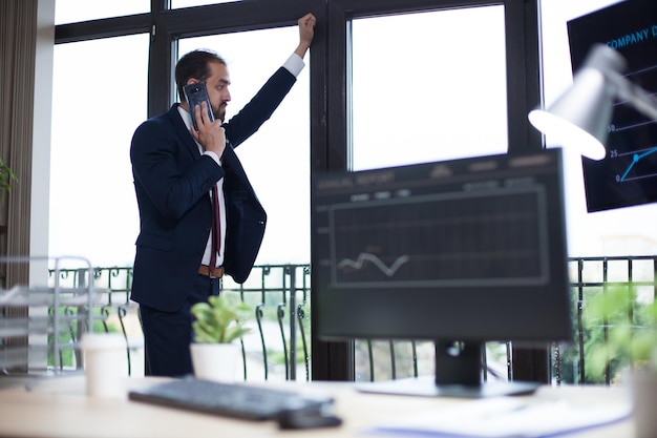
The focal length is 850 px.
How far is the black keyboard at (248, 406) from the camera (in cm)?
133.3
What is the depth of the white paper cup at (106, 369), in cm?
158.1
